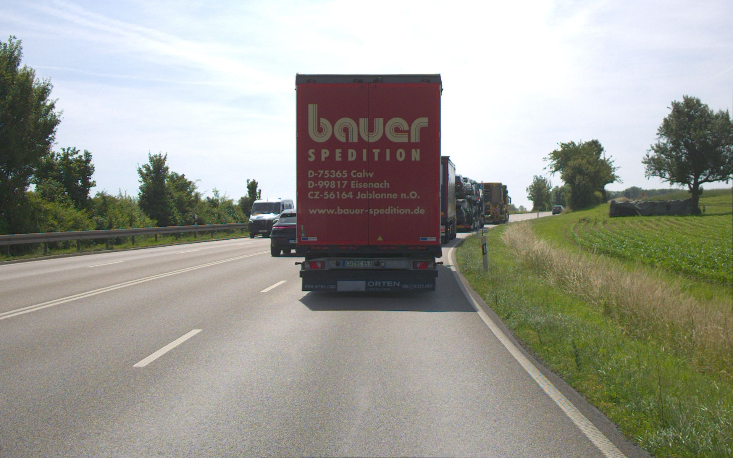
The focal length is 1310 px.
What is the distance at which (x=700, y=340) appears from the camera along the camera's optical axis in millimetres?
17457

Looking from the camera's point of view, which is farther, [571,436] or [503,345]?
[503,345]

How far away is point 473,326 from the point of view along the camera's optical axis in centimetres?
1737

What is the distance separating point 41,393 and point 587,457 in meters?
4.95

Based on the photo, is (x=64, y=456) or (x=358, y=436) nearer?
(x=64, y=456)

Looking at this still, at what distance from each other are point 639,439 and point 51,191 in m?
48.6

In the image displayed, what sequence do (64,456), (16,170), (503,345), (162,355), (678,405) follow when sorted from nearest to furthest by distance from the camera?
(64,456) → (678,405) → (162,355) → (503,345) → (16,170)

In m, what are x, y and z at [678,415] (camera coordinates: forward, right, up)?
(8.96, 2.16, -1.30)

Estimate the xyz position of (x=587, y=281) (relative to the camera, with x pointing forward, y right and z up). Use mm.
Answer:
(25418, 4346, -1106)

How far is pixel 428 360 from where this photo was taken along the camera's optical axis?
44.1ft

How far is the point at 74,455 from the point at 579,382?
5184mm

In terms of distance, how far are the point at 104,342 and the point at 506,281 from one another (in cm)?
1292

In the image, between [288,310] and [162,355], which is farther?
[288,310]

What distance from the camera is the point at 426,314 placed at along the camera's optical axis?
759 inches

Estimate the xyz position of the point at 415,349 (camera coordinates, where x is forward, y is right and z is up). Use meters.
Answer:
(14.54, 0.58, -1.38)

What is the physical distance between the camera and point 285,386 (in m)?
11.3

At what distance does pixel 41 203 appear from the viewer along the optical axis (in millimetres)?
49550

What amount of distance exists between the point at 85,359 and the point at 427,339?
426 cm

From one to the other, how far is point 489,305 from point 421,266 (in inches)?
73.6

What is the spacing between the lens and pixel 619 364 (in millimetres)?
12387

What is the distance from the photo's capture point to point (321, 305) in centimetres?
2091

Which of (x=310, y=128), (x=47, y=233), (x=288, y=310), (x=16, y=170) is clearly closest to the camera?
(x=288, y=310)

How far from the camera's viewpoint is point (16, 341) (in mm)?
15294
